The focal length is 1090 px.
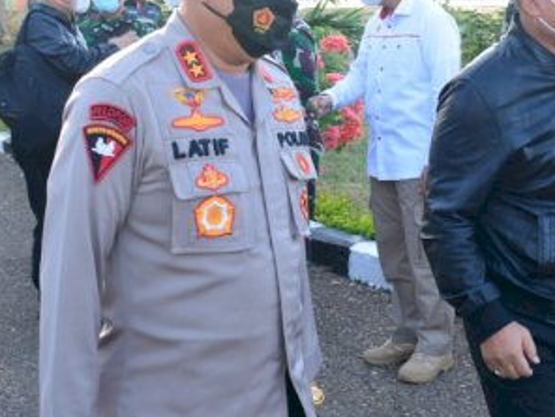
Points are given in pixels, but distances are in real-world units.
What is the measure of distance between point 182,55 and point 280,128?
0.27 m

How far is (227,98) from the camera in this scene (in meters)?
2.17

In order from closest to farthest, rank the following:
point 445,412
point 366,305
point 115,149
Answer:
point 115,149, point 445,412, point 366,305

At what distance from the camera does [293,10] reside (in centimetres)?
220

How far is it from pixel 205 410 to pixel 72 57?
3687 mm

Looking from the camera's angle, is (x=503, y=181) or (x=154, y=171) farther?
(x=503, y=181)

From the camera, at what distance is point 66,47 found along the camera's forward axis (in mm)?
5539

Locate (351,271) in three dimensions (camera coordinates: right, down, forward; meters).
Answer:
(0.44, 0.37, 6.47)

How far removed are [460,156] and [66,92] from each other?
3.30m

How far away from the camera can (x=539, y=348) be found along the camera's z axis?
274 centimetres

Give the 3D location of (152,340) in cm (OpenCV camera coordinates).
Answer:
(-23, 25, 212)

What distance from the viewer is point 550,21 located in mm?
2719

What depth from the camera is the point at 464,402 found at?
4.57 m

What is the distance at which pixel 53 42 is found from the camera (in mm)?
5534

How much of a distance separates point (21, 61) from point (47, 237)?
3770mm

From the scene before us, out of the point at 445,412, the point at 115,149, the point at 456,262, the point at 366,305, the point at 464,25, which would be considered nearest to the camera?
the point at 115,149

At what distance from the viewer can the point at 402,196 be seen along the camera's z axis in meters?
4.97

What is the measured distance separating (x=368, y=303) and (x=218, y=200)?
4.00 meters

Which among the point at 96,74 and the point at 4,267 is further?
the point at 4,267

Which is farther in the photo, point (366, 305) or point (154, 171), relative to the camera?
point (366, 305)

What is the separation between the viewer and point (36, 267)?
223 inches

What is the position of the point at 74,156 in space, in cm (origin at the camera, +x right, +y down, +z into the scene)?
(-37, -9, 201)

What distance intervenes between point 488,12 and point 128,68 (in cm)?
915
